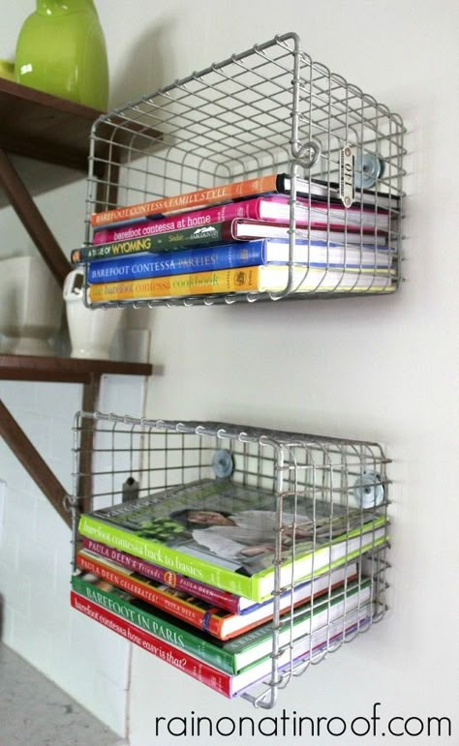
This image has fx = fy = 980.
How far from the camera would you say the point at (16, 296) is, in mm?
1406 millimetres
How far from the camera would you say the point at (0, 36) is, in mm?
1688 millimetres
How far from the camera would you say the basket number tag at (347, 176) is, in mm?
935 millimetres
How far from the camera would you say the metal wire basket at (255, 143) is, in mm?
1194 millimetres
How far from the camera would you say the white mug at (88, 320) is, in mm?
1305 millimetres
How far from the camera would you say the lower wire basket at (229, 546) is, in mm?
947 millimetres
